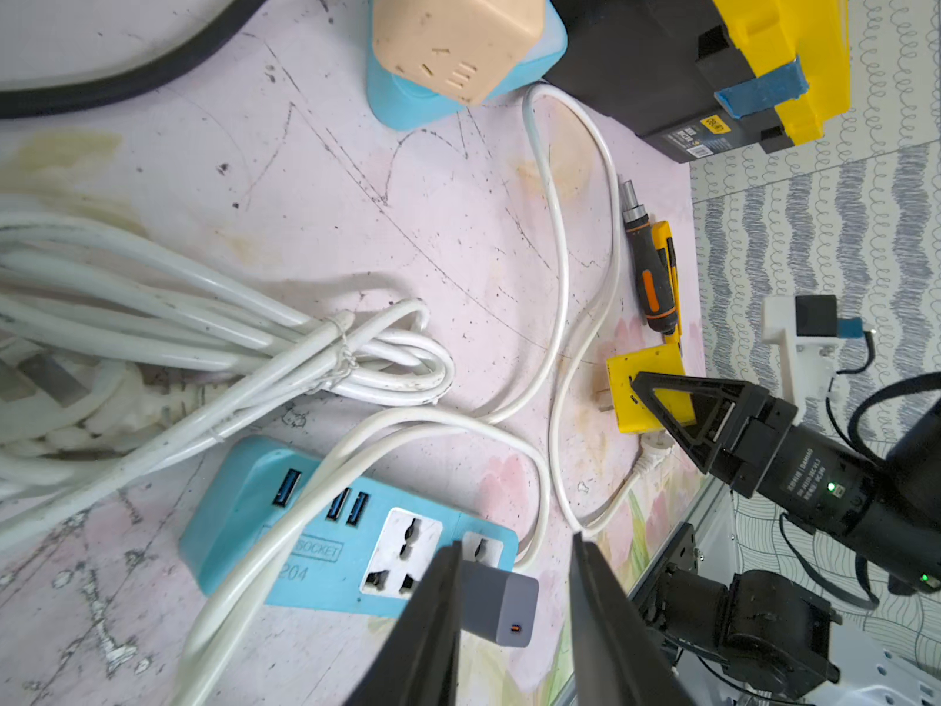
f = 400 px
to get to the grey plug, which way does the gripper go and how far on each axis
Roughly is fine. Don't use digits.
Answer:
one centimetre left, ten centimetres down and five centimetres forward
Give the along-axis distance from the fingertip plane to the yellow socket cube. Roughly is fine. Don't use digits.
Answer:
twenty-two centimetres
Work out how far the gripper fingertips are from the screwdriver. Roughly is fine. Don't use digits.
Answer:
thirty-seven centimetres
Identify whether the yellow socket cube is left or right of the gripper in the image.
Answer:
right
